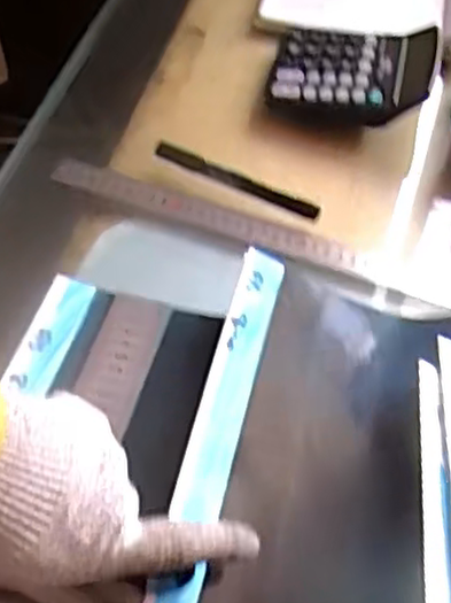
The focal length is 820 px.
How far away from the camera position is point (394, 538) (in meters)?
0.84

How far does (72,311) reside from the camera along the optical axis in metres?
0.55

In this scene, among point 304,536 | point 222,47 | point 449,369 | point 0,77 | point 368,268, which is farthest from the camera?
point 0,77

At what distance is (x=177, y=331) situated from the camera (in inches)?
21.53

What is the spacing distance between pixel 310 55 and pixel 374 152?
0.400 ft

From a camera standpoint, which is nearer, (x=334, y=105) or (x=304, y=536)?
(x=334, y=105)

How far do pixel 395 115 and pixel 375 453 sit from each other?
0.35m

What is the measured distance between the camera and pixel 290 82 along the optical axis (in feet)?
2.26

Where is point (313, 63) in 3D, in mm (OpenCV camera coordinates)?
(76, -203, 703)

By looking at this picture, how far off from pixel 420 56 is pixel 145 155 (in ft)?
0.84

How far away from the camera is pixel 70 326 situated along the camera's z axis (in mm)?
549

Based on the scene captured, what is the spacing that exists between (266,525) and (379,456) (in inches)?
15.43

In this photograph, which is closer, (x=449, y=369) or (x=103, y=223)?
(x=449, y=369)

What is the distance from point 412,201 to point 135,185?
21.0cm

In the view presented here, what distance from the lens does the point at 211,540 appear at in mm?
404

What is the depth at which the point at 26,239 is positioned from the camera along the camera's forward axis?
2.006 ft

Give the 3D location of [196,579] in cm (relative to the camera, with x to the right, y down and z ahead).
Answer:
(-1.4, 14.2, 42.1)

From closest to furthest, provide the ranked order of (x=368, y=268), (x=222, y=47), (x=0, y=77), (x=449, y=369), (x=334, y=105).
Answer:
(x=449, y=369), (x=368, y=268), (x=334, y=105), (x=222, y=47), (x=0, y=77)

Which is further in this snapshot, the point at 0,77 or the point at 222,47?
the point at 0,77

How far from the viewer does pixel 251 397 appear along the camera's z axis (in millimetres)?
520

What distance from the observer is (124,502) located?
15.51 inches

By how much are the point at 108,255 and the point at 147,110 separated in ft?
0.50

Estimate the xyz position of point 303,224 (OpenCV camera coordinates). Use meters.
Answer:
(0.058, -0.057, 0.607)
